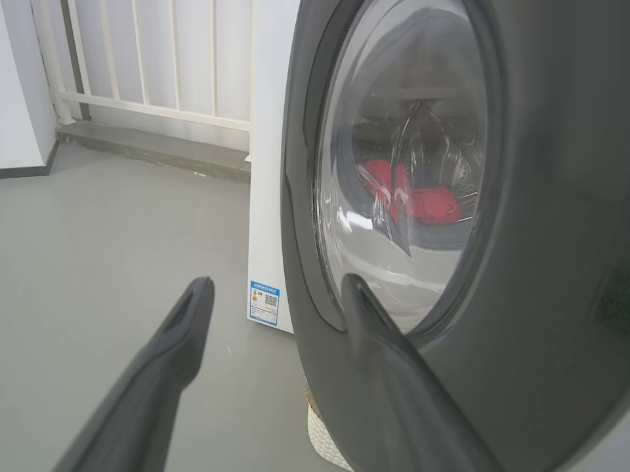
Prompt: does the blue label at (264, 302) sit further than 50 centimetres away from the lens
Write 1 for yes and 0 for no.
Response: 1

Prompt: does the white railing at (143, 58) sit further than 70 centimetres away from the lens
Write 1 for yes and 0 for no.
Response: 1

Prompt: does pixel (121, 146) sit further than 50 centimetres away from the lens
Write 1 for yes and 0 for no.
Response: 1

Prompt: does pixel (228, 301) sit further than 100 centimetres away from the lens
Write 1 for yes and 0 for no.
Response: 0

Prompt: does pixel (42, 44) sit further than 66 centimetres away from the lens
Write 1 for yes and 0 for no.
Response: 1

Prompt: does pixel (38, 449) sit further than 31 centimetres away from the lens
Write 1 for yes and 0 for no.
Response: 1

